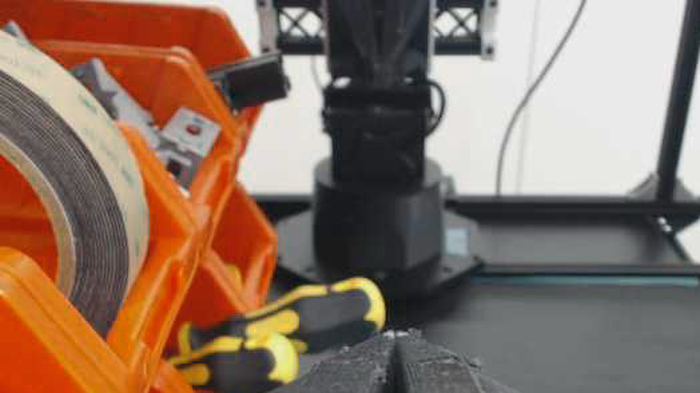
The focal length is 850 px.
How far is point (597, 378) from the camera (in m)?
0.141
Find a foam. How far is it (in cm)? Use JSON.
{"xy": [67, 174], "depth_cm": 24.1}
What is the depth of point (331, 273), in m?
0.795
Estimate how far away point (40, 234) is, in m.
0.304
